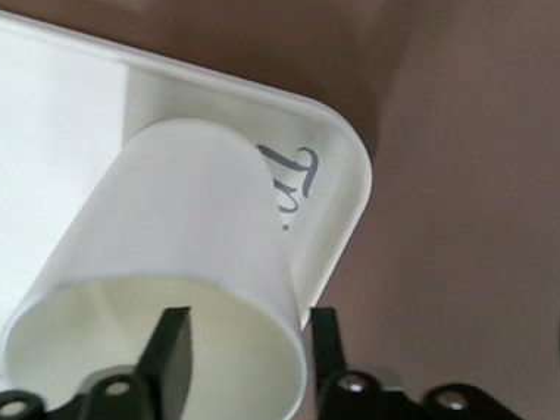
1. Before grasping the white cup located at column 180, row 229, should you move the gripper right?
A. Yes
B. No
B.
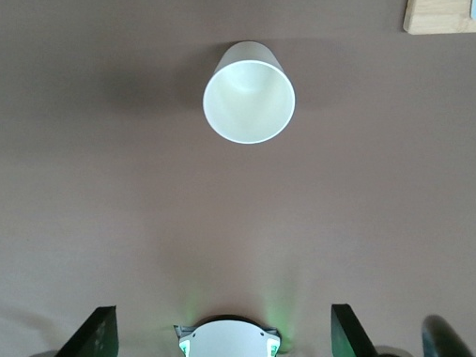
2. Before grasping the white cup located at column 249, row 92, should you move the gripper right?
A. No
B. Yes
B.
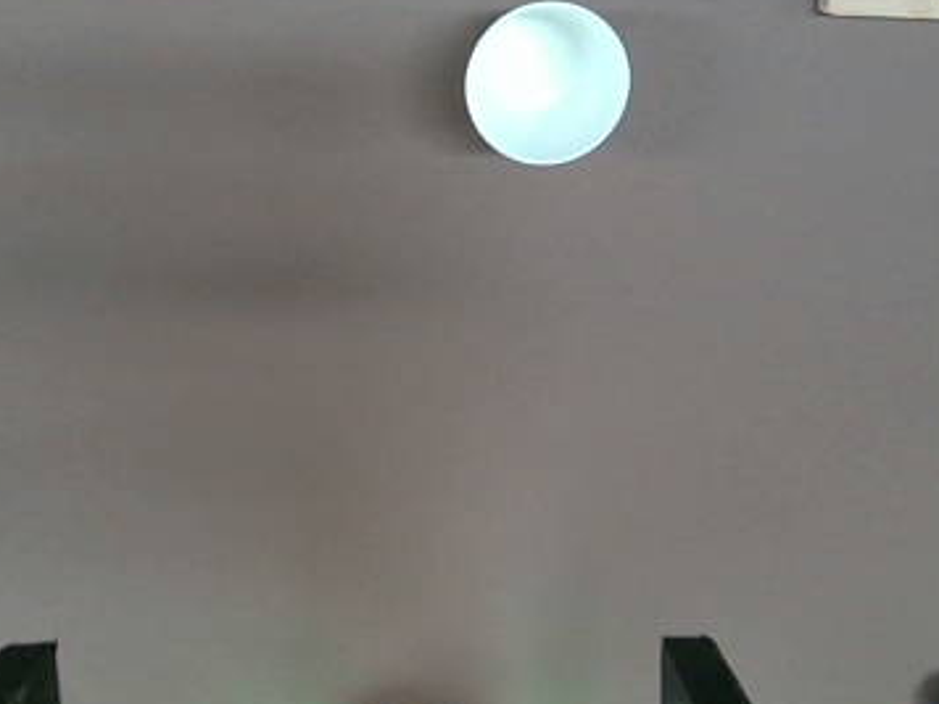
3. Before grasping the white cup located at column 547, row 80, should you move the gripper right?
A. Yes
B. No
A.
